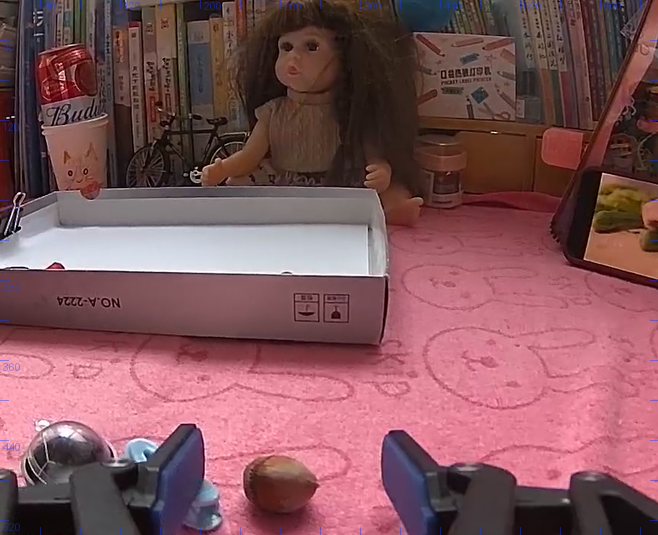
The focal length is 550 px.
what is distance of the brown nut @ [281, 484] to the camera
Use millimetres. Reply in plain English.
Its depth is about 161 mm.

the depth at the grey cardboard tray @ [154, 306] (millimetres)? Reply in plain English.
I'd say 274 mm.

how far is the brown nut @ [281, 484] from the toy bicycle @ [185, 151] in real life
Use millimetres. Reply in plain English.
Roughly 550 mm.

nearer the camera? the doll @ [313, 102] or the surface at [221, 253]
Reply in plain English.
It's the surface at [221, 253].

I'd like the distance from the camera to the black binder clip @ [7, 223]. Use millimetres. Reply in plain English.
Estimated at 404 mm.

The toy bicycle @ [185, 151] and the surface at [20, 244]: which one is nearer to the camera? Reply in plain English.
It looks like the surface at [20, 244] is nearer.

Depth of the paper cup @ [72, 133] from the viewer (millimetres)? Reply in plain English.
Approximately 555 mm.

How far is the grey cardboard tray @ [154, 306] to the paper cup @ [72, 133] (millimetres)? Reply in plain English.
Around 378 mm.

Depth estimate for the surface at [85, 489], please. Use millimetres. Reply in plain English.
I'd say 79 mm.

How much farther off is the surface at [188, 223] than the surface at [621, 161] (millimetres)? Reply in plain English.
Depth difference is 79 mm.

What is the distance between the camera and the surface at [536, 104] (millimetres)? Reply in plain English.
Estimated at 598 mm.

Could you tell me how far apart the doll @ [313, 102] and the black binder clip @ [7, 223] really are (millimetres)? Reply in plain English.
approx 303 mm

